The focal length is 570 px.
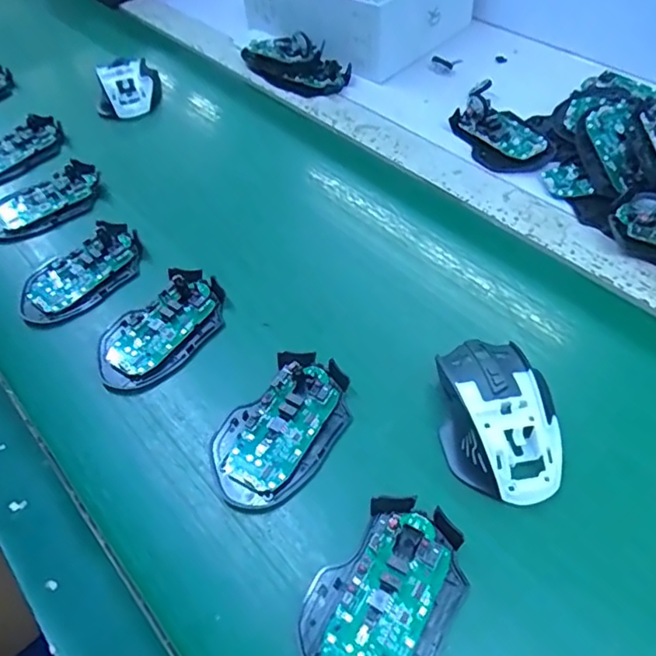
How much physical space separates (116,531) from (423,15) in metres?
0.630

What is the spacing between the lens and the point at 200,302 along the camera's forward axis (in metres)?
0.462

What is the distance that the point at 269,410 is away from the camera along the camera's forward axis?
395 millimetres

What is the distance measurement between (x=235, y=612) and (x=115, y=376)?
0.641ft

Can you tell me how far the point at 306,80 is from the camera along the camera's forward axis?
0.669 metres

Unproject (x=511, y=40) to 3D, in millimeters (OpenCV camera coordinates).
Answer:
(231, -360, 713)

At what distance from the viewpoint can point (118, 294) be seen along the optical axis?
48.6 cm

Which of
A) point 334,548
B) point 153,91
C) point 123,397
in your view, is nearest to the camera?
point 334,548

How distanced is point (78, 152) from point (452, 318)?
0.460 metres

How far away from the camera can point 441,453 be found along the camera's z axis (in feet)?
1.237

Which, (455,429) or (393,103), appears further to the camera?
(393,103)

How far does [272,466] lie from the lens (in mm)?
372

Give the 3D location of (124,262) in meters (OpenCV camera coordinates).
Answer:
(-0.180, -0.058, 0.502)

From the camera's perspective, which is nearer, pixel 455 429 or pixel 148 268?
pixel 455 429

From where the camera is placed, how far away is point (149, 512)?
1.212 ft

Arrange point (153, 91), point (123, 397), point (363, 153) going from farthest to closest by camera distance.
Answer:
point (153, 91)
point (363, 153)
point (123, 397)

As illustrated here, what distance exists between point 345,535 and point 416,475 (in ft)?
0.197

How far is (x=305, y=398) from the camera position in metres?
0.398

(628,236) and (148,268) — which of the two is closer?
(628,236)

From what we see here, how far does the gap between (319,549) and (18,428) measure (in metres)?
0.238

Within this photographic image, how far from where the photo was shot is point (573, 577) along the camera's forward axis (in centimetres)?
32.8

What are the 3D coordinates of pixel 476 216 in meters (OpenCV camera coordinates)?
(0.137, -0.103, 0.524)

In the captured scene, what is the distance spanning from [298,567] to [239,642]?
0.166 ft
